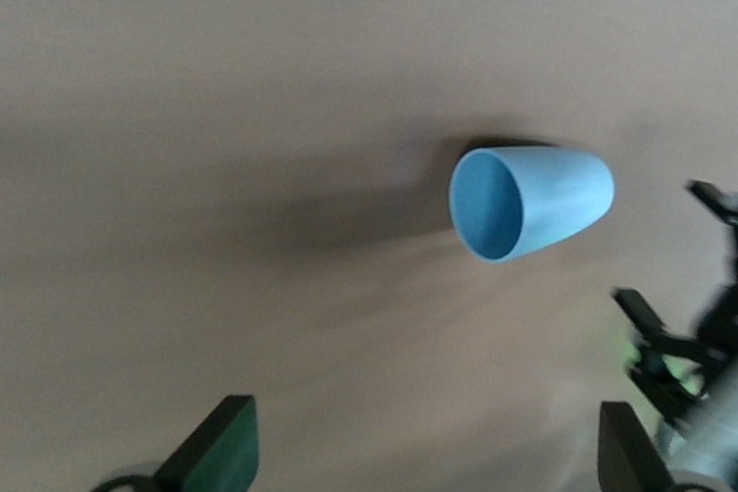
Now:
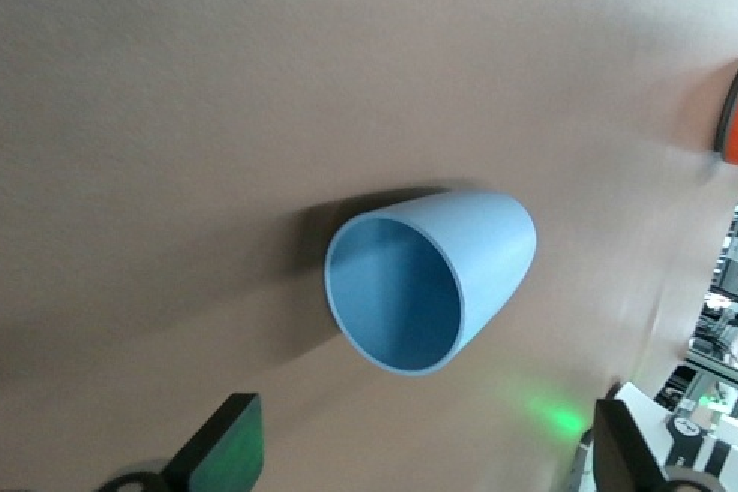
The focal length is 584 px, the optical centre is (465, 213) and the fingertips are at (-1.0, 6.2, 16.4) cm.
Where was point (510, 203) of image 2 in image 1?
[596, 166]
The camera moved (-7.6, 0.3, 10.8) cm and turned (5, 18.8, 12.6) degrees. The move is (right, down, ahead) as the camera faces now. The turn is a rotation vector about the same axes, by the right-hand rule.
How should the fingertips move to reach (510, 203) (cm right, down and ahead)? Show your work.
Same point in image 1: (596, 166)
Lens distortion: small
Corrected for the turn = (596, 166) rotated by (-5, -18.8, -12.6) degrees = (396, 212)
Shift in x = 396 - 510 = -114 px
Pixels from centre = 396 - 465 = -69 px
Depth = (focal length × move right - pixels from centre × move ahead) / shift = (584 × (-7.6) - (-69) × 10.8) / (-114) = (-4438.4 - (-745.2)) / (-114) = -3693.2 / (-114) = 32.4 cm
Right of the camera = (x - centre x) × depth / focal length = (510 - 465) × 32.4 / 584 = 2.5 cm
Down from the camera = (y - centre y) × depth / focal length = (203 - 213) × 32.4 / 584 = -0.6 cm
Offset = (right, down, depth) - fingertips = (2.5, -0.6, 32.4) - (-1.0, 6.2, 16.4) = (3.5, -6.8, 16.0) cm
Would the fingertips close on that exact spot? no
